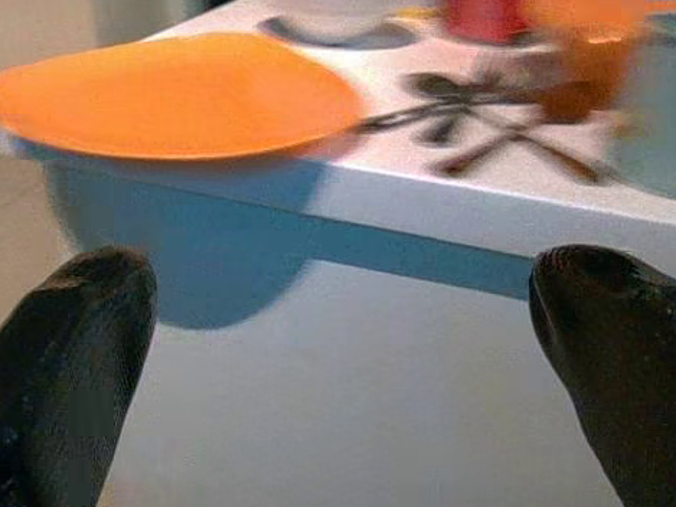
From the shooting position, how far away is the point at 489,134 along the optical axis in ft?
1.177

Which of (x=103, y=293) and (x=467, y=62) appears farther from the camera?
(x=467, y=62)

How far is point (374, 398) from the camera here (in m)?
0.427

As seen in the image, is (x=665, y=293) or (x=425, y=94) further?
(x=425, y=94)

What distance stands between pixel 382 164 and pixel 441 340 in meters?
0.122

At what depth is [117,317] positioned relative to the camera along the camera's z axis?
81 mm

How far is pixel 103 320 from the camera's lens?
7.5 cm

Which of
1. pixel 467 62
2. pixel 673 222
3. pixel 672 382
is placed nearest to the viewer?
pixel 672 382

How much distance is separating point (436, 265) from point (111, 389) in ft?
0.914

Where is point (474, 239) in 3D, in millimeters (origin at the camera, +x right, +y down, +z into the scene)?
(72, -8, 319)

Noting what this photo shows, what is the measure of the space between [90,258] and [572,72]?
0.410 meters

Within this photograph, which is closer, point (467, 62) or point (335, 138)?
point (335, 138)

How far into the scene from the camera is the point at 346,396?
43.6 cm

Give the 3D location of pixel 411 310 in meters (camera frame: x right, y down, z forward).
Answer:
(0.045, 0.035, 0.371)

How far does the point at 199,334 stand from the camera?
0.453 metres

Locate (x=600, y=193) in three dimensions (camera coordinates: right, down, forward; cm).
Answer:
(13.3, -3.1, 30.8)

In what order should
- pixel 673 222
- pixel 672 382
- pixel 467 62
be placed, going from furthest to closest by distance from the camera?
pixel 467 62 → pixel 673 222 → pixel 672 382

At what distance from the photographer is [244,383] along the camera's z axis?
1.532 feet

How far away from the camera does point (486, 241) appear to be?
0.317 meters

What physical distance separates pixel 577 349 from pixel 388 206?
0.238 m

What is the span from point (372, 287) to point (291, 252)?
56 millimetres

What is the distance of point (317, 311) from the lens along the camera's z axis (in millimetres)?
400

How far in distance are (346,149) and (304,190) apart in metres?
0.034
